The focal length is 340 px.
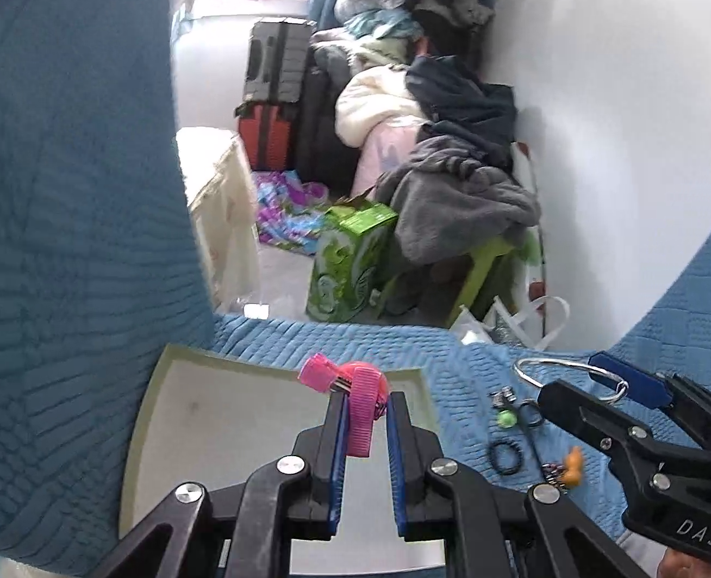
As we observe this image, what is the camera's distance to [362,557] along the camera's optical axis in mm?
239

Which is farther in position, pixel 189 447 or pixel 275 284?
pixel 275 284

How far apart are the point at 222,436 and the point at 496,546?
1.087ft

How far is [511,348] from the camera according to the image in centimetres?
48.4

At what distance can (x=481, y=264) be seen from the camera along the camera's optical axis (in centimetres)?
75.0

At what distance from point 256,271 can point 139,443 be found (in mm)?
698

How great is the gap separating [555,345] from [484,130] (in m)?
0.625

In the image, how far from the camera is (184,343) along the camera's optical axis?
1.031 feet

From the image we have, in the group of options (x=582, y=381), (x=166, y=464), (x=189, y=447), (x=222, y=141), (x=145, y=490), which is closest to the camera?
(x=145, y=490)

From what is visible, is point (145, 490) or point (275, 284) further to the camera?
point (275, 284)

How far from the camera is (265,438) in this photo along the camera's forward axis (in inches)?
12.48

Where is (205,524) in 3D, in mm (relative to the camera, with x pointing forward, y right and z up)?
(53, -33, -49)

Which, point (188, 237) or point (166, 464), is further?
point (188, 237)

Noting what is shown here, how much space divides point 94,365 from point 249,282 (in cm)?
70.2

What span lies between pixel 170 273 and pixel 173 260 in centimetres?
1.4

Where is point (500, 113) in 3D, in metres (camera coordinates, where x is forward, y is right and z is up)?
(0.808, 0.413, 0.520)

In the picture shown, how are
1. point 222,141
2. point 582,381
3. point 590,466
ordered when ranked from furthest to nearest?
point 222,141 → point 582,381 → point 590,466

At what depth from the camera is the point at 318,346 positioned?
0.429 metres

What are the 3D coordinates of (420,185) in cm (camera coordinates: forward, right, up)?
(77.4, 15.5, 25.4)

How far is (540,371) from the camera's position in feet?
1.521

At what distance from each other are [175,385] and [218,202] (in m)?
0.359

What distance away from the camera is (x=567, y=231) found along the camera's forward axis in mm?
781

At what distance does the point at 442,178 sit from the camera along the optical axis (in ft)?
2.426
